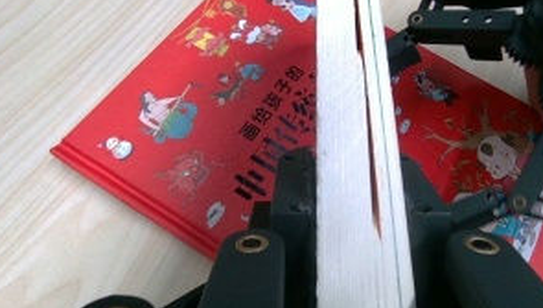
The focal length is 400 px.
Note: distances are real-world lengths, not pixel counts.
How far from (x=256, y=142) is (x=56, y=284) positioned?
11.2 cm

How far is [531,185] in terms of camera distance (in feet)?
0.502

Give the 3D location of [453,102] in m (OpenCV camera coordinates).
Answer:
(0.107, -0.030, 0.226)

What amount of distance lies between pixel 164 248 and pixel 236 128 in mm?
69

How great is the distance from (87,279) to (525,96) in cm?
27.0

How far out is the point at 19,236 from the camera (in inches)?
7.75

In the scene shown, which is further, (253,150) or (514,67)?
(514,67)

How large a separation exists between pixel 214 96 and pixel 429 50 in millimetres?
135

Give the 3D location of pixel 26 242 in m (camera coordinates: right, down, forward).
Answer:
(-0.113, 0.041, 0.196)

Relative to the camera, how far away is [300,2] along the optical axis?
9.87 inches

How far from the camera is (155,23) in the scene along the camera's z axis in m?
0.253

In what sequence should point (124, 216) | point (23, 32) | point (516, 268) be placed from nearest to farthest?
point (516, 268) < point (124, 216) < point (23, 32)

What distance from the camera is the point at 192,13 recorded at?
0.242 metres

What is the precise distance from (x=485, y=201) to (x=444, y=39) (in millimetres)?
83

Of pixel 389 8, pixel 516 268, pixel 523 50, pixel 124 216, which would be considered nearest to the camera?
pixel 516 268

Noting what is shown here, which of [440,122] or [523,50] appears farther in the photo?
[440,122]

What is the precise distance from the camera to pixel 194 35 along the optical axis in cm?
23.5

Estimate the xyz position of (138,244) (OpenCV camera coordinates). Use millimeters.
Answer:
(-63, 43, 197)

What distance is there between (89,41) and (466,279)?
0.805ft

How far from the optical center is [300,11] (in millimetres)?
247

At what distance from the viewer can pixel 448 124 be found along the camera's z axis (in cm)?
22.0

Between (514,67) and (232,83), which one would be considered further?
(514,67)

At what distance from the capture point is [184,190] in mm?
198
